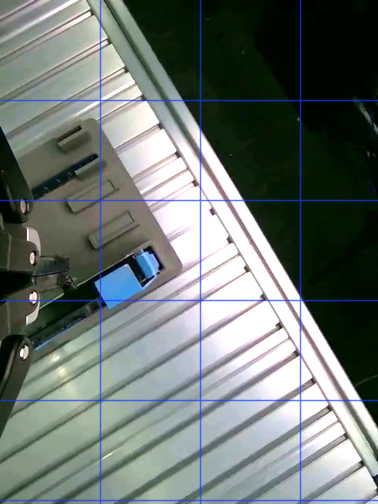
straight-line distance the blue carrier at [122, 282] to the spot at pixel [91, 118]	0.239 m
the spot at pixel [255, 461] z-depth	0.370 m
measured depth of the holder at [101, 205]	0.355 m
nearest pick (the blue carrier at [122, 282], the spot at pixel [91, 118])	The blue carrier at [122, 282]
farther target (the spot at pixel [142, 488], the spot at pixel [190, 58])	The spot at pixel [190, 58]
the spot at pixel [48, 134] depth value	0.360 m
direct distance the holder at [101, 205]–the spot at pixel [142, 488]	0.337 m
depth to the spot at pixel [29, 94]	0.360 m
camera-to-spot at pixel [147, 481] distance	0.365 m
